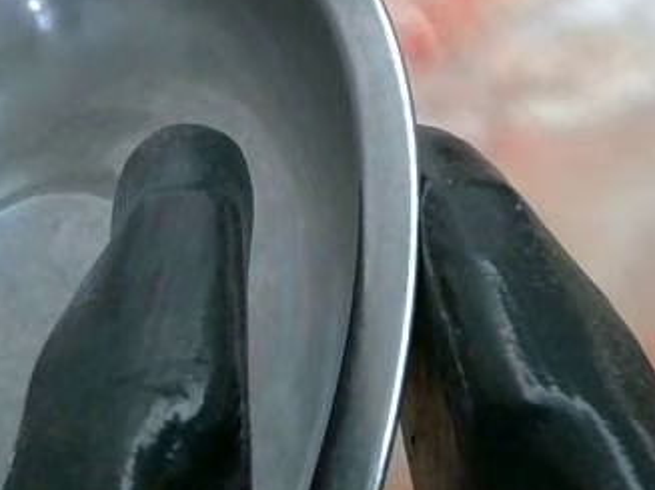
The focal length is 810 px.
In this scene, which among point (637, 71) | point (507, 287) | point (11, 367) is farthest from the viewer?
point (637, 71)

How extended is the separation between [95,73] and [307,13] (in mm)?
79

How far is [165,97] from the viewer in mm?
162

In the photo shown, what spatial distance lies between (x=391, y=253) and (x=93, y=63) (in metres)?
0.13

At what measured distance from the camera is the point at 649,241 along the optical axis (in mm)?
188

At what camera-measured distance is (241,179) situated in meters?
0.09

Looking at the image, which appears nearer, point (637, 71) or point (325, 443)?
point (325, 443)

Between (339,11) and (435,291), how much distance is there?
0.153 ft

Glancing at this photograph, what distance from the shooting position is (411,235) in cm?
7.2

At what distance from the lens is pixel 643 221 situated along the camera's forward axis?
19.3 centimetres

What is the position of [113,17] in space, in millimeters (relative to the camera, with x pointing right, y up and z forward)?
(-46, 49, 168)

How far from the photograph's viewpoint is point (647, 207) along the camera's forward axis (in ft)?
0.64

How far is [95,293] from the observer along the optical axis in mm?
68

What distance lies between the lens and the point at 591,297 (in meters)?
0.07

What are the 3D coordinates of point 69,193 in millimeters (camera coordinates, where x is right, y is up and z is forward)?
(-58, 12, 177)

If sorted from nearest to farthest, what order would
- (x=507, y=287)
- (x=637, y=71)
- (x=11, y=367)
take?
1. (x=507, y=287)
2. (x=11, y=367)
3. (x=637, y=71)

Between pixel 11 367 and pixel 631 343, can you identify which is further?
pixel 11 367

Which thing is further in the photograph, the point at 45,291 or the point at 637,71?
the point at 637,71

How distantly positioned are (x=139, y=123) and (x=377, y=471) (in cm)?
12.0

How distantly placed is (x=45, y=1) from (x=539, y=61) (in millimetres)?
152

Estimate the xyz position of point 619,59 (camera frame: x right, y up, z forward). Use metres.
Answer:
(0.084, 0.054, 0.236)

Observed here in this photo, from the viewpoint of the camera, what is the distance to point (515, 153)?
0.752 ft
